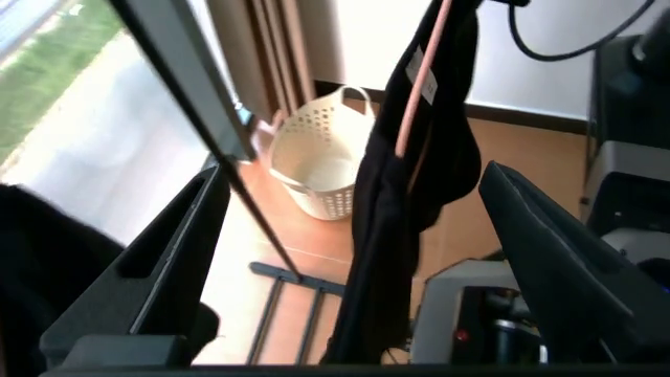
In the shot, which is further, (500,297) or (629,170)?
(500,297)

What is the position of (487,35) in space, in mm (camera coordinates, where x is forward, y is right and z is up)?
(1231, 575, 559)

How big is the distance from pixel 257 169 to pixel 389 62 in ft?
2.50

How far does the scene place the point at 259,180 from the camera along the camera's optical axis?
5.126 ft

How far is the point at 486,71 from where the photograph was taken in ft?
4.51

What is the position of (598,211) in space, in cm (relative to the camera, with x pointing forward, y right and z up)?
(42.2, 34.0, -3.2)

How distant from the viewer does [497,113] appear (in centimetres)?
153.7

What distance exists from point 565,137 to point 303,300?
4.454 ft

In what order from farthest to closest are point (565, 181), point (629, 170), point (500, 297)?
point (565, 181), point (500, 297), point (629, 170)

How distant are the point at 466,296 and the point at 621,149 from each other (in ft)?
2.14

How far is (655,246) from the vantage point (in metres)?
0.38

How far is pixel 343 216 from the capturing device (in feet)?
4.57

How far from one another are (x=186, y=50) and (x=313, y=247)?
85.0cm

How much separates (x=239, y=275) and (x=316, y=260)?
31.6cm

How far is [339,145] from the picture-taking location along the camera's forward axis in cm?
133.6

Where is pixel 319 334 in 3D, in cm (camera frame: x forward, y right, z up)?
(120.7, -4.4, -53.7)

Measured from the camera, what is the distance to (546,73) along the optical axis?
4.286 feet

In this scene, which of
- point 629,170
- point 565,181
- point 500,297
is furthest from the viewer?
point 565,181

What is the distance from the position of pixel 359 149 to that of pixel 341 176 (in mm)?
128

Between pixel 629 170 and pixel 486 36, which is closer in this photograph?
pixel 629 170

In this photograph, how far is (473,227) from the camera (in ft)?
4.45

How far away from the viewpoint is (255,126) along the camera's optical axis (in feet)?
5.36
